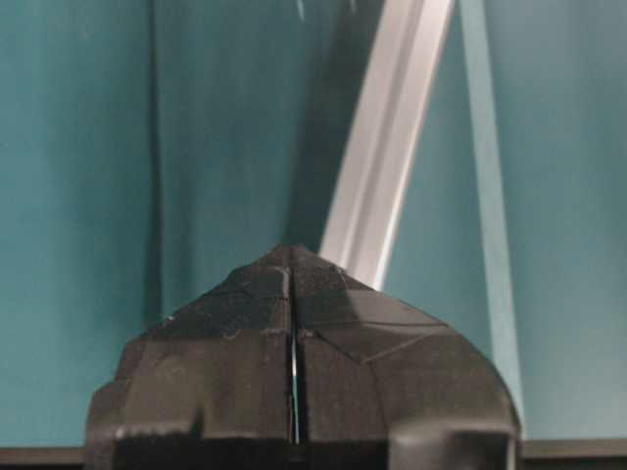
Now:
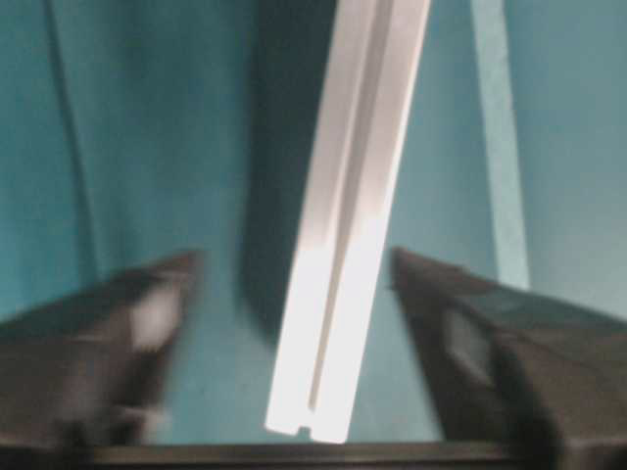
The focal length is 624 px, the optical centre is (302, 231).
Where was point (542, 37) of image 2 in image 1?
[523, 98]
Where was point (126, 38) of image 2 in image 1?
[208, 86]
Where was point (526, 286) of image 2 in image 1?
[510, 291]
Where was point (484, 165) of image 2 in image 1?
[477, 193]
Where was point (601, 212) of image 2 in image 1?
[570, 234]
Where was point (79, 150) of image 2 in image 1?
[162, 167]
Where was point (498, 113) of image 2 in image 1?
[489, 153]
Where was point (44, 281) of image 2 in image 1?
[120, 269]
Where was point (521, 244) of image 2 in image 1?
[507, 256]
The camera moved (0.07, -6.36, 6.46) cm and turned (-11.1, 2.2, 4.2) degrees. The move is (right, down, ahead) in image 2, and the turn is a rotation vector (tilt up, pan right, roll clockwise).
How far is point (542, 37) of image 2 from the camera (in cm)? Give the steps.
In image 1: (523, 98)
Lens distortion: small
Corrected for the turn = (523, 98) rotated by (11.1, -2.2, -4.2) degrees = (494, -49)
Parallax in y = -49 - 37 = -86 px
Pixels from centre = -49 - 231 = -280 px
Depth = (focal length * move down - pixels from centre * move ahead) / parallax = (624 * (-6.36) - (-280) * 6.46) / (-86) = (-3968.64 - (-1808.8)) / (-86) = -2159.84 / (-86) = 25.1 cm
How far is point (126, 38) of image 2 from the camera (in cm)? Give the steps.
In image 1: (208, 86)
Lens distortion: small
Corrected for the turn = (208, 86) rotated by (11.1, -2.2, -4.2) degrees = (160, -42)
Parallax in y = -42 - 38 = -80 px
Pixels from centre = -42 - 231 = -273 px
Depth = (focal length * move down - pixels from centre * move ahead) / parallax = (624 * (-6.36) - (-273) * 6.46) / (-80) = (-3968.64 - (-1763.58)) / (-80) = -2205.06 / (-80) = 27.6 cm
